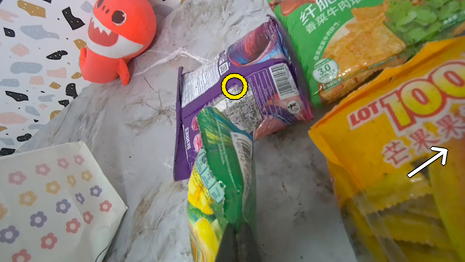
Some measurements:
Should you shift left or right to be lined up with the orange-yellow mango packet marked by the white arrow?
In the photo, the orange-yellow mango packet marked by the white arrow is found to the right of the gripper.
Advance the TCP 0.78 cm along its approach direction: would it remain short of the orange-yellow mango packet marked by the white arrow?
Yes.
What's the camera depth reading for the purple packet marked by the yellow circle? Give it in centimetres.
The purple packet marked by the yellow circle sits 23.1 cm from the camera.
